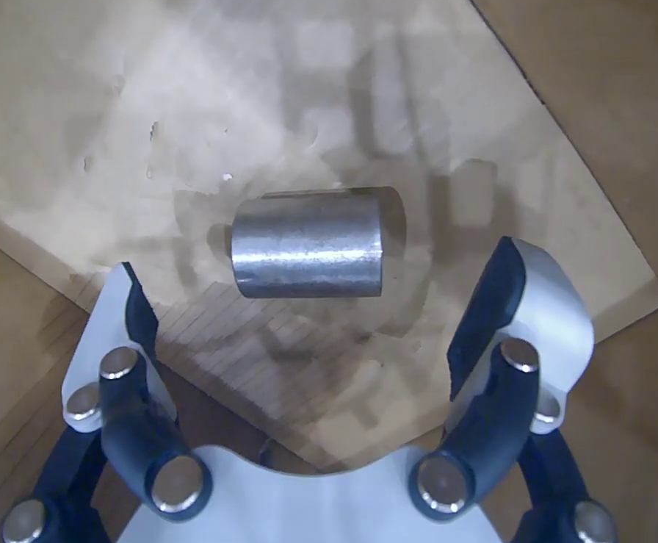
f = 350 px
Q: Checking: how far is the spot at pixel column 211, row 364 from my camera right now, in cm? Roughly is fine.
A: 20 cm.
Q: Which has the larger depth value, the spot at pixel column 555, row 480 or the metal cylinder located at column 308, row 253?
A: The metal cylinder located at column 308, row 253.
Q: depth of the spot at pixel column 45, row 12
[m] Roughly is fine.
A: 0.11 m.
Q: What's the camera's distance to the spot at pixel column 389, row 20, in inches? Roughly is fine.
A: 4 in.
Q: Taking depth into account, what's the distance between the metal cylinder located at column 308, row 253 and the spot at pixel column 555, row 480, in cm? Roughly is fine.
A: 9 cm.
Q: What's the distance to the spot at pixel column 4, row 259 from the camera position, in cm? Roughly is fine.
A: 17 cm.
